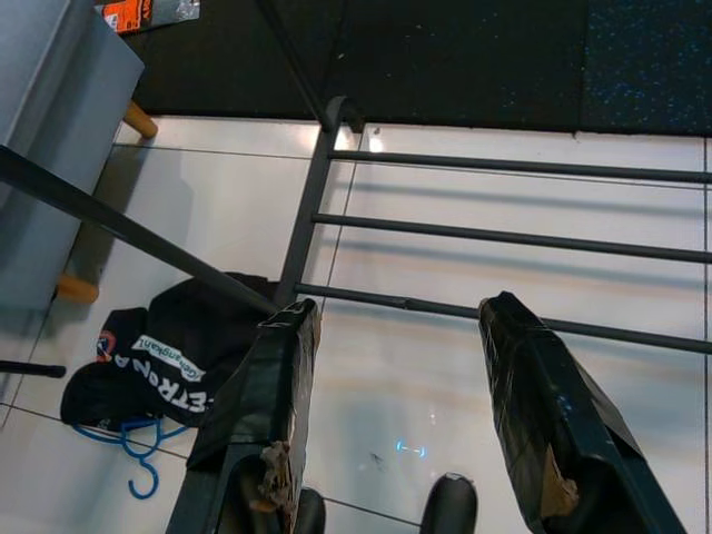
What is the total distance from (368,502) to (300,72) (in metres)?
0.559

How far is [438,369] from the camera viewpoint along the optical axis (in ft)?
2.053

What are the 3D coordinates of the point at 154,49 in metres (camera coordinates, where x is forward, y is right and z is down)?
(0.916, -0.419, -0.448)

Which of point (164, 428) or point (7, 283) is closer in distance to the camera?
point (7, 283)

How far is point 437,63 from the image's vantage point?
760 mm

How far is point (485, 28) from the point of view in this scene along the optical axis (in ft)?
2.475

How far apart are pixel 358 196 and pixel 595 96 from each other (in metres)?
0.393

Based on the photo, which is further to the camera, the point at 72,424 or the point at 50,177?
the point at 72,424

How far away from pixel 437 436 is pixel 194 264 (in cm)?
40.2

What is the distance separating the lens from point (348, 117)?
2.366 ft

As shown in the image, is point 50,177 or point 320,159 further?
point 320,159

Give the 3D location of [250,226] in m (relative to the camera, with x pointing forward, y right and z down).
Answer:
(0.765, -0.182, -0.069)

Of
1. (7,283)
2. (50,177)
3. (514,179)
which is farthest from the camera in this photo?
(514,179)

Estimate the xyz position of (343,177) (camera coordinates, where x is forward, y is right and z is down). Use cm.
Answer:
(75.7, -2.4, -15.1)

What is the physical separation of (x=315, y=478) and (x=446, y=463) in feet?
0.596

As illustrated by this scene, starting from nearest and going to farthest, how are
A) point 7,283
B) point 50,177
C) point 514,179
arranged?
point 50,177 < point 7,283 < point 514,179

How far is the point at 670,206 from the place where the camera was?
0.621 metres

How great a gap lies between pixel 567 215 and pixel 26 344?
3.088 ft

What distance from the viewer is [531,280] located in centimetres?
63.3

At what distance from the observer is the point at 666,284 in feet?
1.943

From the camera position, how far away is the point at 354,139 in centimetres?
77.1

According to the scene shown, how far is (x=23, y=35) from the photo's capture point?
20.68 inches

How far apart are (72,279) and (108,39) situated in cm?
38.7
